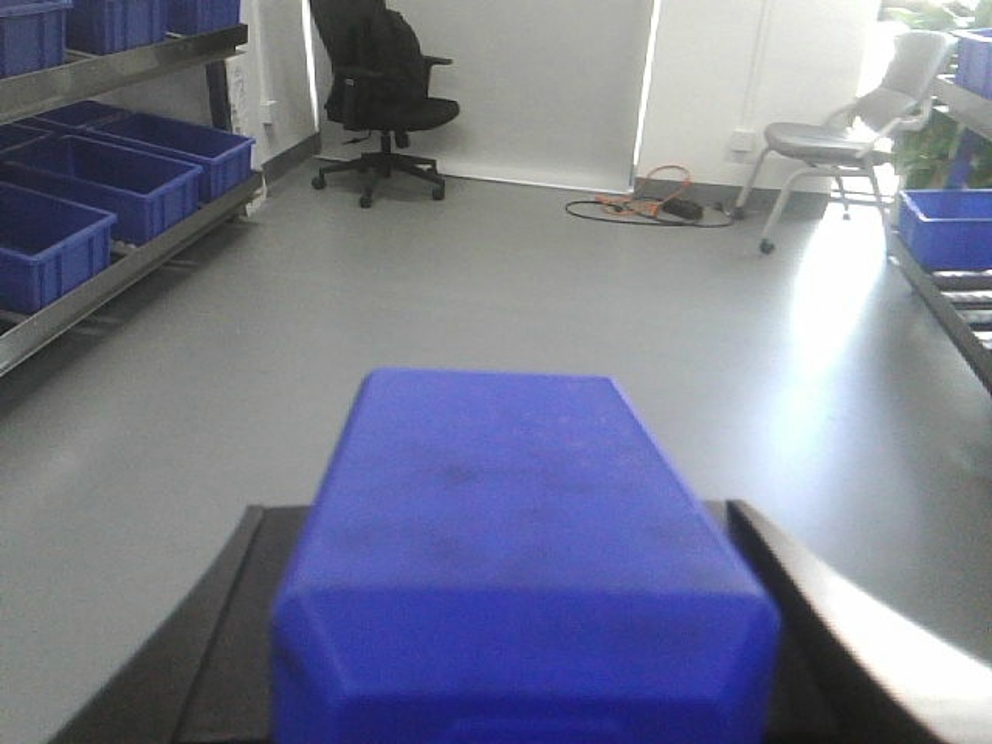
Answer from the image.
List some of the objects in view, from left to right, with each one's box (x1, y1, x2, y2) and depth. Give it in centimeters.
metal shelf rack: [0, 25, 262, 377], 192.6 cm
black office chair: [310, 0, 459, 208], 338.7 cm
black backpack: [326, 9, 426, 121], 338.3 cm
orange cable: [594, 164, 693, 219], 373.8 cm

